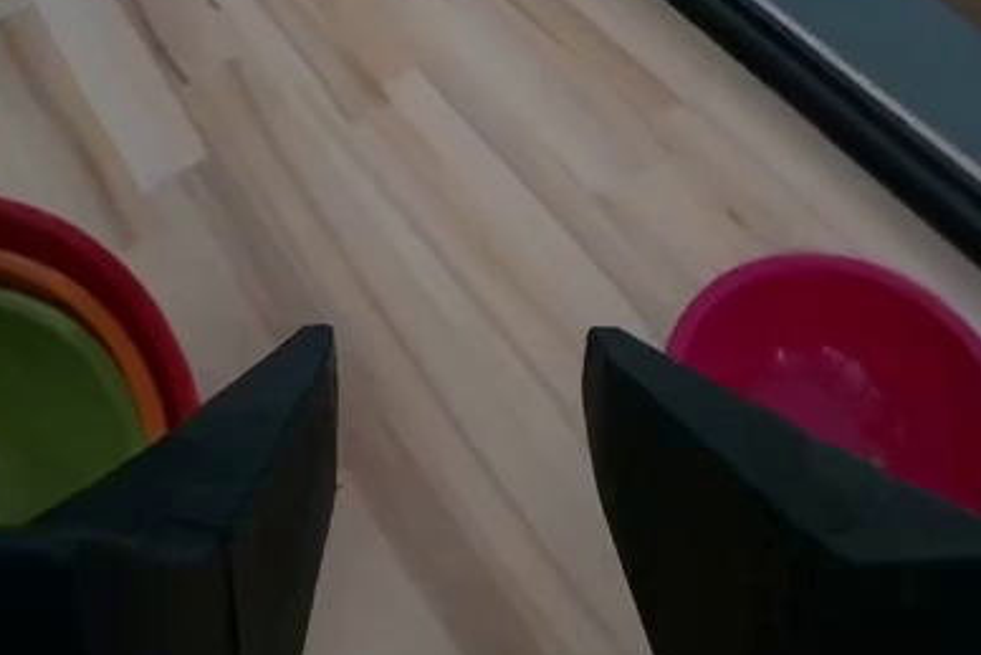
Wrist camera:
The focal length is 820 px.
**Question:** If the camera swivels sideways, in which direction, right or left, is the lime green bowl at x=29, y=428 lost before it is ever centred?
**Answer:** Right.

**Question:** To slide the lime green bowl at x=29, y=428 away from the centre of the photo, which side of it should you push on, right or left?
**Answer:** Right.

